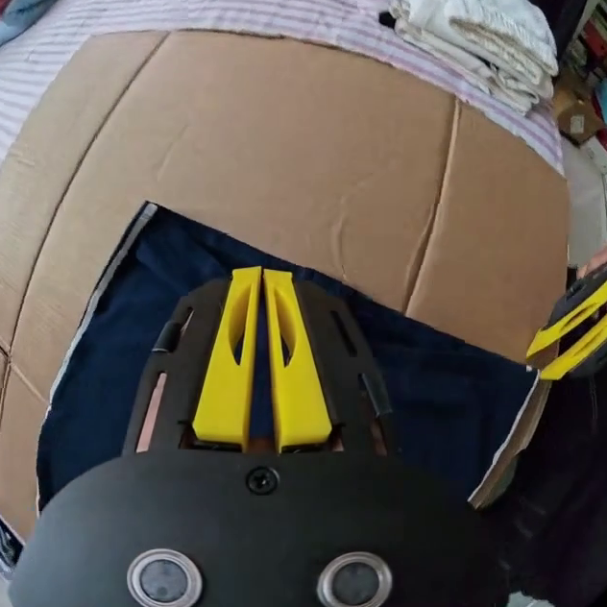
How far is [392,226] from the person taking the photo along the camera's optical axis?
433mm

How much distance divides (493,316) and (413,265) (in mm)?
188

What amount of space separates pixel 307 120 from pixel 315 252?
10.02 inches

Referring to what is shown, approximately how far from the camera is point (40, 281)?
0.419 metres

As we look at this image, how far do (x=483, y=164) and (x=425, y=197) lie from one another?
17.6 centimetres

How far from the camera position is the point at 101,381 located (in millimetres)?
408

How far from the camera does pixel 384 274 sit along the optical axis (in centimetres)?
43.2

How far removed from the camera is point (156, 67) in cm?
42.9

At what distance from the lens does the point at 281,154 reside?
0.431 metres

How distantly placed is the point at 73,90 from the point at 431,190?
968 millimetres

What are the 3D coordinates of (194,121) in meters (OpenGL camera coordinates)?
(-0.207, 0.362, -0.429)

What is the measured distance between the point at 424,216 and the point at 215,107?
452 mm

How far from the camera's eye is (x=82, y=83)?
0.423 meters

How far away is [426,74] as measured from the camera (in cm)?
45.2

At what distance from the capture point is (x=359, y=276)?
0.430 meters

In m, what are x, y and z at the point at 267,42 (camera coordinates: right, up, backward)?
(-0.054, 0.593, -0.434)

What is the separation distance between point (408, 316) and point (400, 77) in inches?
19.46

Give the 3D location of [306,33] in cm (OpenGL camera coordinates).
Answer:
(4.2, 62.7, -43.8)
